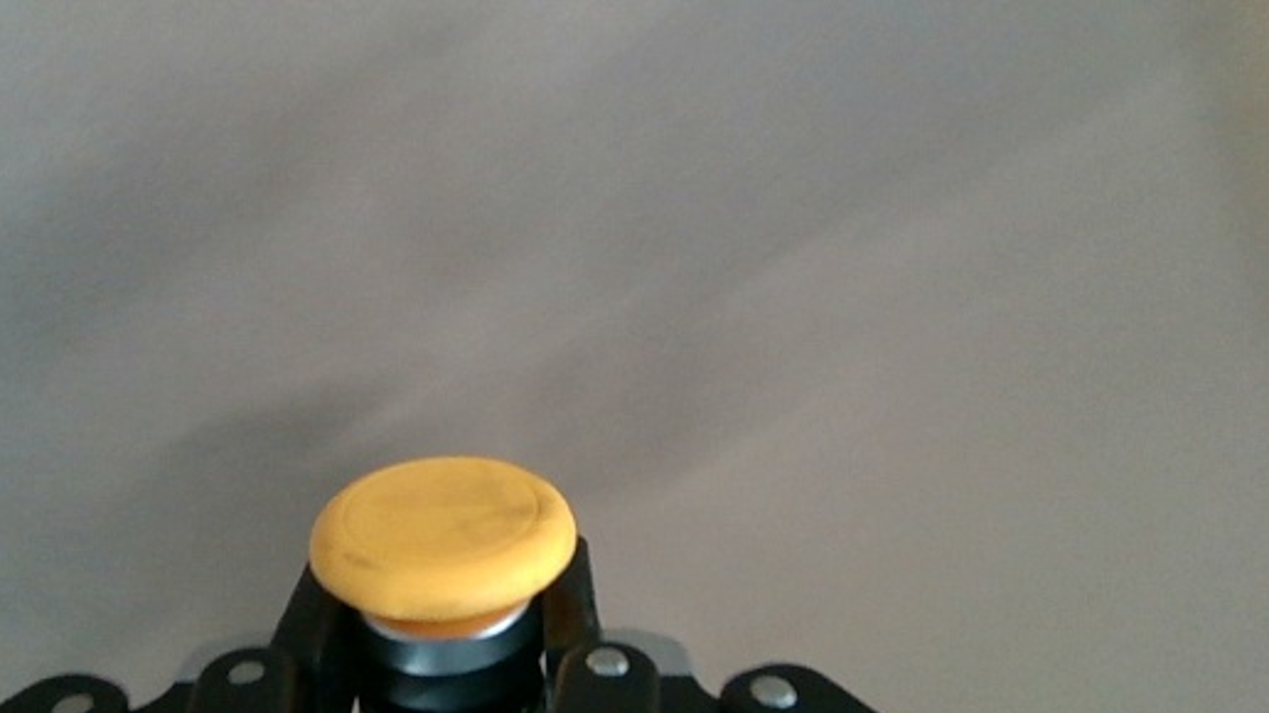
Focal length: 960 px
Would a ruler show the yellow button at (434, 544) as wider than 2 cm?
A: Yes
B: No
A
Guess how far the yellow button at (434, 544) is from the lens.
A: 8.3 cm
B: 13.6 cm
B
